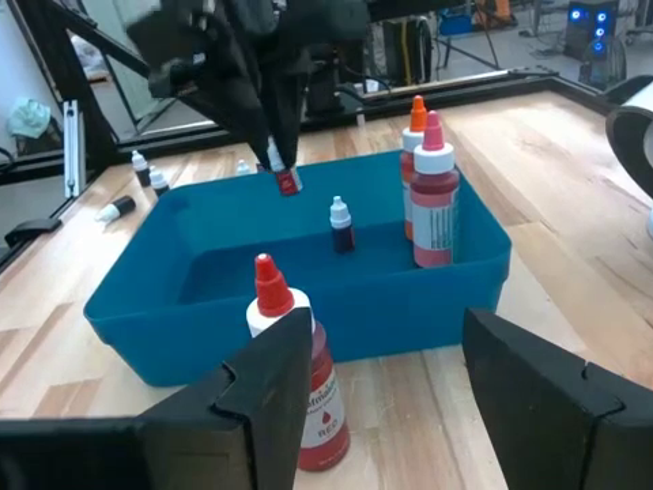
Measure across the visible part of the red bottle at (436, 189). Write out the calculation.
True size: about 3.2 cm
Opposite edges: (411, 189), (457, 189)
Size in pixels = 457 - 411 = 46 px
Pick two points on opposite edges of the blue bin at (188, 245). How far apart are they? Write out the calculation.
True size: about 24.9 cm
Opposite edges: (88, 301), (505, 234)
Size in pixels = sqrt((505 - 88)^2 + (301 - 234)^2) = 422 px
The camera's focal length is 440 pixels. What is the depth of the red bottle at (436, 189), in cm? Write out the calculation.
Distance = focal length * true size / size in pixels = 440 * 3.2 / 46 = 30.6 cm
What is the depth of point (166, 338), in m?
0.256
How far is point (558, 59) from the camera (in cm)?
325.1
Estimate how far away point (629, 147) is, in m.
0.320
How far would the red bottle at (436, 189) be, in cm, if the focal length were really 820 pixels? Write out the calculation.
Distance = focal length * true size / size in pixels = 820 * 3.2 / 46 = 57.0 cm
